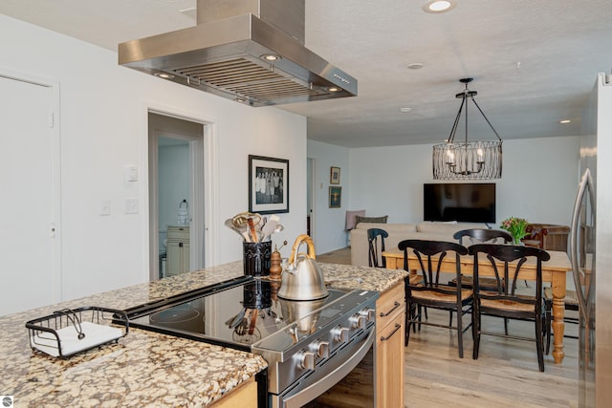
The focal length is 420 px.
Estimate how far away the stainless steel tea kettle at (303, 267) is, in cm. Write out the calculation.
Edges: (303, 234), (303, 301)
True size ≈ 26.8 cm
Size in pixels = 301 - 234 = 67 px
Depth = focal length × true size / size in pixels = 420 × 26.8 / 67 = 168.0 cm
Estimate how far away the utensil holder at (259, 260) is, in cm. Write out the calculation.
Edges: (257, 242), (257, 276)
True size ≈ 17.0 cm
Size in pixels = 276 - 242 = 34 px
Depth = focal length × true size / size in pixels = 420 × 17.0 / 34 = 210.0 cm
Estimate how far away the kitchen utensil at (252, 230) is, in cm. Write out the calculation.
Edges: (249, 217), (255, 242)
True size ≈ 12.8 cm
Size in pixels = √((255 - 249)² + (242 - 217)²) = 26 px
Depth = focal length × true size / size in pixels = 420 × 12.8 / 26 = 206.8 cm
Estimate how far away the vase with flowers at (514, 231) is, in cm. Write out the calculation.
Edges: (502, 220), (521, 242)
True size ≈ 27.6 cm
Size in pixels = √((521 - 502)² + (242 - 220)²) = 29 px
Depth = focal length × true size / size in pixels = 420 × 27.6 / 29 = 399.7 cm
